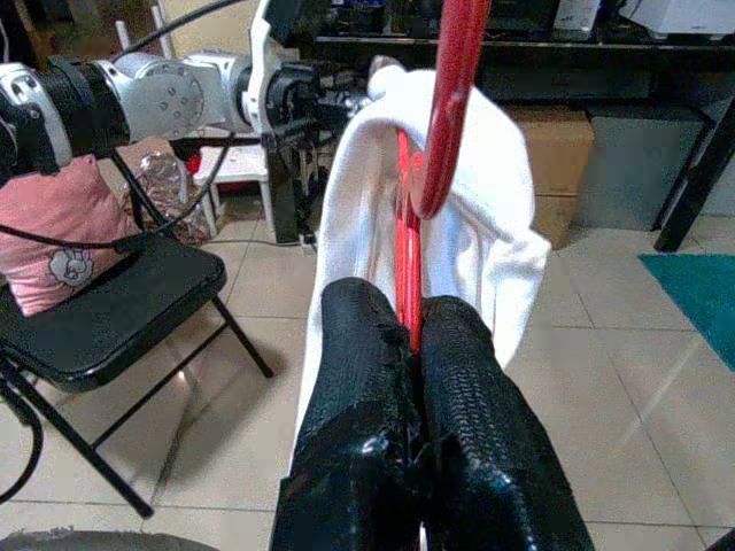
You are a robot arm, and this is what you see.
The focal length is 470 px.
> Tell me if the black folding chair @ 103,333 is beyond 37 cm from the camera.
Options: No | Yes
Yes
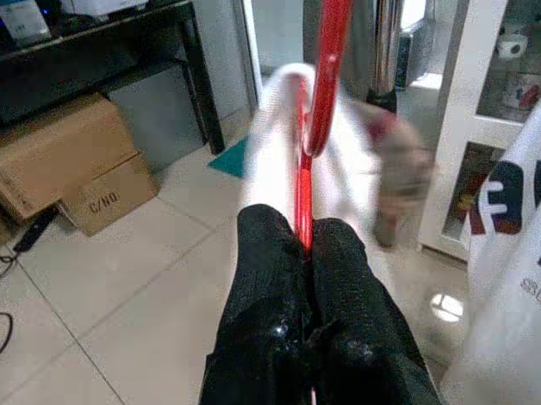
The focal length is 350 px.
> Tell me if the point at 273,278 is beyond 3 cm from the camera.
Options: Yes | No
Yes
